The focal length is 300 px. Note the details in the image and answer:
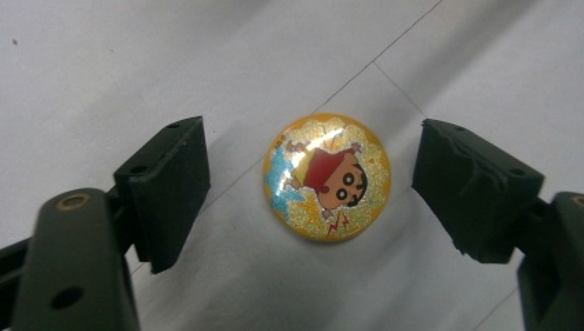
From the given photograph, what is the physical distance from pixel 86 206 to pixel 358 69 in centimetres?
9.4

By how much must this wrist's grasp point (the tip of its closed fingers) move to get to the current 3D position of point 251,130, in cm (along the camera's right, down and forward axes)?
(-2.0, -0.8, 0.2)

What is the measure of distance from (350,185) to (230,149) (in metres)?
0.045

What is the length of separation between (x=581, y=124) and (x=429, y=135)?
68 mm

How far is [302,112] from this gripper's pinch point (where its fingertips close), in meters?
0.015

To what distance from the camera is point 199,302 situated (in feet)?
0.341

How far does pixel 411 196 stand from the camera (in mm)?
106

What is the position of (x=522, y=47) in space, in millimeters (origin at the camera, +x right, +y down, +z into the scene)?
(86, -44, 110)

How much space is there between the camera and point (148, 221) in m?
0.066

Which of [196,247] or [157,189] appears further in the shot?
[196,247]

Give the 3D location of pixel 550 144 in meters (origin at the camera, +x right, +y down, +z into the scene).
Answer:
(0.093, -0.008, 0.106)

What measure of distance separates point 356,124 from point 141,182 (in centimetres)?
7.1

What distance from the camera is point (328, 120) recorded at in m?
0.105

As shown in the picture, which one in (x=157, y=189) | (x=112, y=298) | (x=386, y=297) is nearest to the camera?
(x=112, y=298)

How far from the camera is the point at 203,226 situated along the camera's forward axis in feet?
0.349

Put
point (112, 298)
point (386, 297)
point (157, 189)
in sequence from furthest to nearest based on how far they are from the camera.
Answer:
point (386, 297), point (157, 189), point (112, 298)

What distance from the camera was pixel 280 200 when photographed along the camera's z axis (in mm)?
102

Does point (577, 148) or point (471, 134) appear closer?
point (471, 134)

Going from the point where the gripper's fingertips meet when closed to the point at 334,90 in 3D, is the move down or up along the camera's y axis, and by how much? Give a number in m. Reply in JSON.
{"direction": "up", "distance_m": 0.023}

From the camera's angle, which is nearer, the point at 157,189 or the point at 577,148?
the point at 157,189

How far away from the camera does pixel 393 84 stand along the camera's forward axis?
0.110 meters

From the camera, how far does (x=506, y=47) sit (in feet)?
0.362

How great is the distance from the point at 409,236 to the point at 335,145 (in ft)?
0.136

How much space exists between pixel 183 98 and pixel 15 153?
0.065 metres

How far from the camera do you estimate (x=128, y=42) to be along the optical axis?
0.113 meters

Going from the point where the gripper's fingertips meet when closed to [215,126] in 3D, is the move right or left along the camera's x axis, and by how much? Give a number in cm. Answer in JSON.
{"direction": "left", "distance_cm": 3.3}

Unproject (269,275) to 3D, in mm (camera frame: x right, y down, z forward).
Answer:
(-8, 38, 105)
